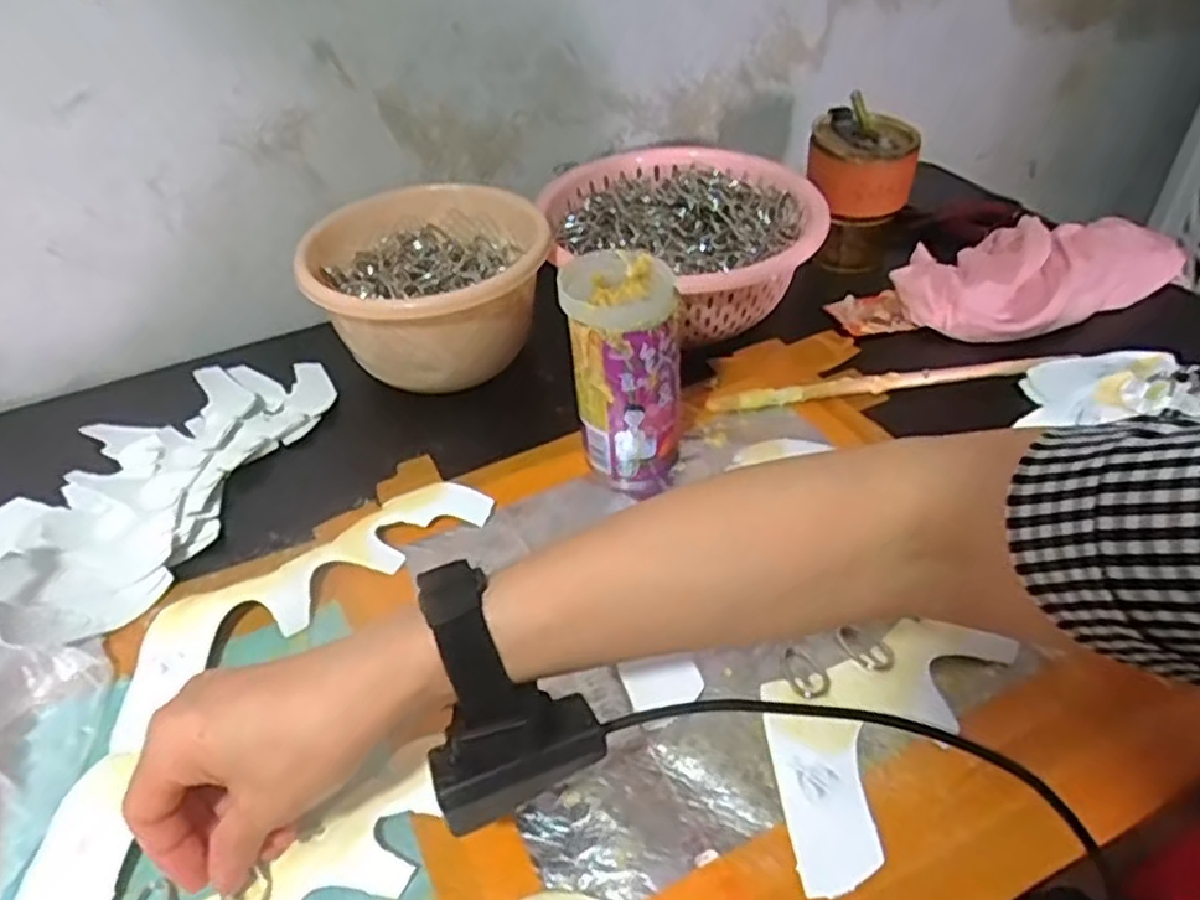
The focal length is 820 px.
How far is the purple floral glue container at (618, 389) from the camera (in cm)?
50.9
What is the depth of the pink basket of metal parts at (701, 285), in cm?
65.6
